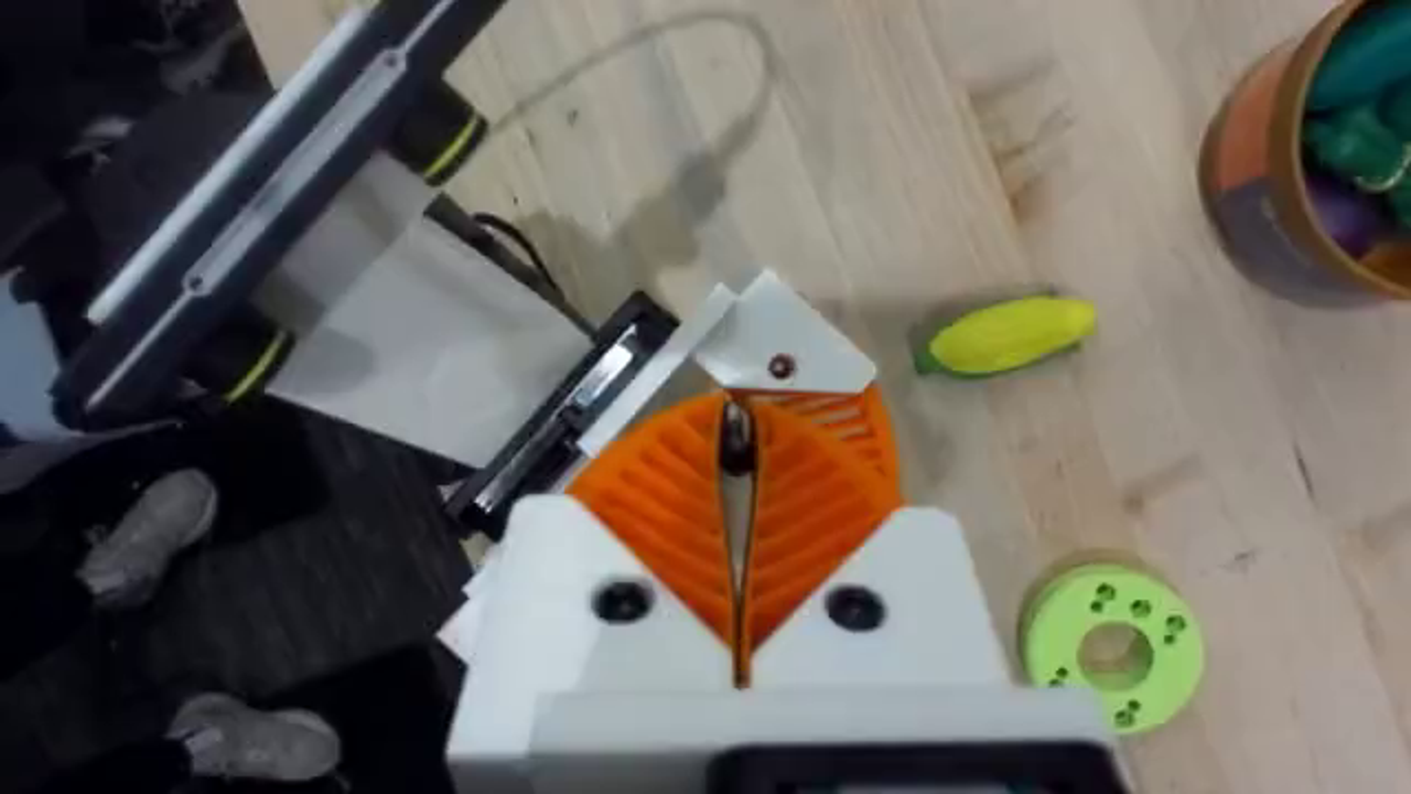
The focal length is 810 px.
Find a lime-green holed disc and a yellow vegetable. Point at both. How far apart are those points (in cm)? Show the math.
Lime-green holed disc: pixel (1112, 647), depth: about 44.0 cm
Yellow vegetable: pixel (1008, 334), depth: about 40.5 cm
Gap across the image: about 18.3 cm
Depth gap = 44.0 - 40.5 = 3.5 cm
Straight-line distance = sqrt(gap across the image^2 + depth gap^2) = sqrt(18.3^2 + 3.5^2) = 18.6 cm
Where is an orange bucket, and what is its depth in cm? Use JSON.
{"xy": [1323, 153], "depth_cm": 34.2}
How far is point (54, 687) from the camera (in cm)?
171.8
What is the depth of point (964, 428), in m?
0.441
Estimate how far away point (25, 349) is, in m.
0.261
